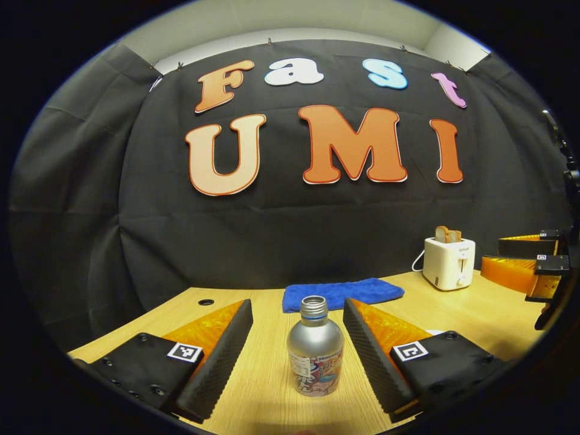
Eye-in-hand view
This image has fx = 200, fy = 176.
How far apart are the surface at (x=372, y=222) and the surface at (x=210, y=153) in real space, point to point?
58.9 centimetres

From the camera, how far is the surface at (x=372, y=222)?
56.8 centimetres

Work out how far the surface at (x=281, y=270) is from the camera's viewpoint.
58.6 centimetres

